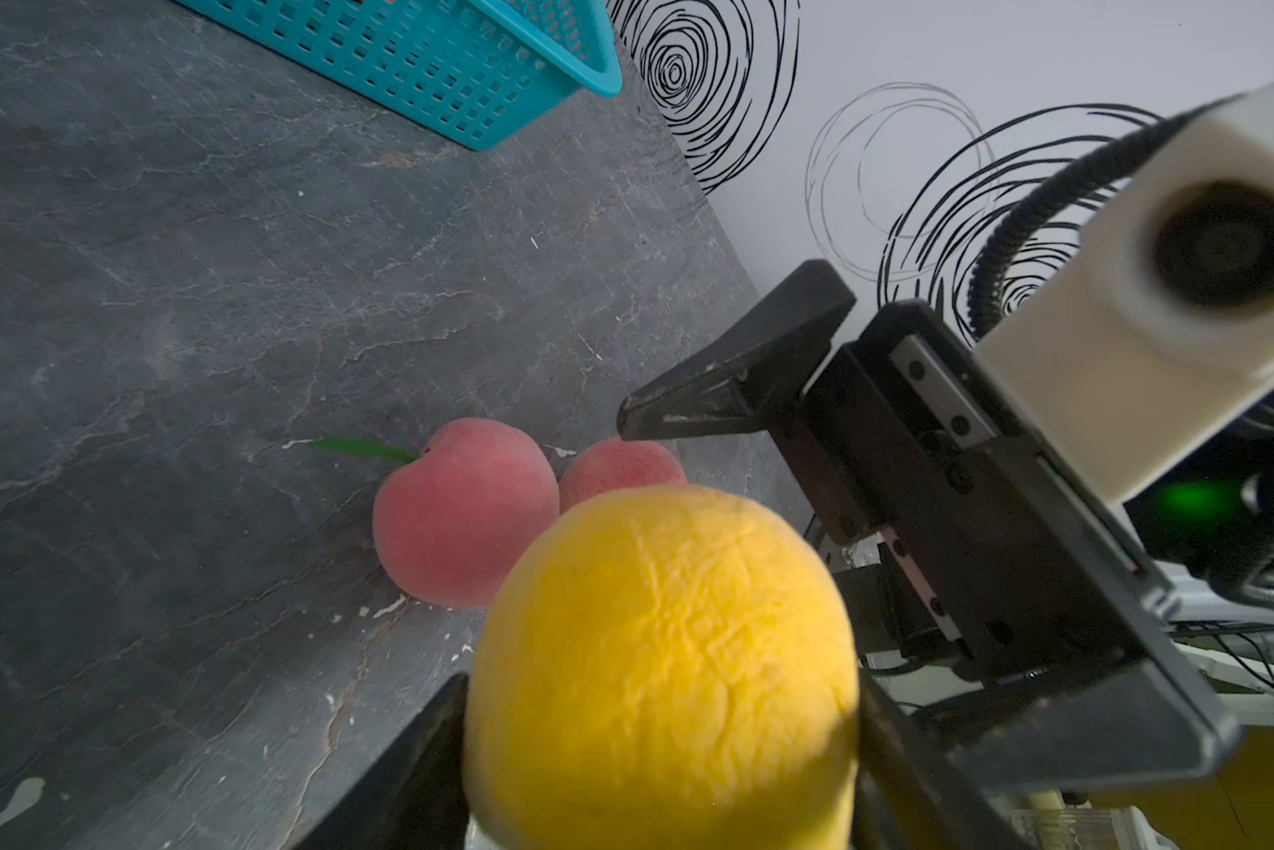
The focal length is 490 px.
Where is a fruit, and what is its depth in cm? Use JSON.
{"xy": [666, 689], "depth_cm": 6.6}
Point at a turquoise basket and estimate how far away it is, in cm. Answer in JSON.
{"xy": [469, 47], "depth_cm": 27.1}
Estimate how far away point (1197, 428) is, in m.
0.101
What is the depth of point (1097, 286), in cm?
10.5
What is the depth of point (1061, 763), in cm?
9.6
